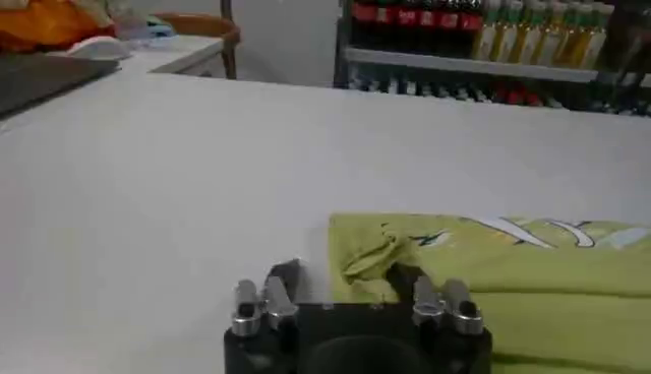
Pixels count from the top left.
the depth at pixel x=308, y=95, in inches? ~21.7 inches
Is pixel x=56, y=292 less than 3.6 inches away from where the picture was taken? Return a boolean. false
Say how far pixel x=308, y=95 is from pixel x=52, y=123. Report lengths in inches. ~13.7 inches
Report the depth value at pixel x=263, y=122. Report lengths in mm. ~446 millimeters
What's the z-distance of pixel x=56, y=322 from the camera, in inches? ~7.4 inches
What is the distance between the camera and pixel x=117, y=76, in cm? ~58.1 centimeters
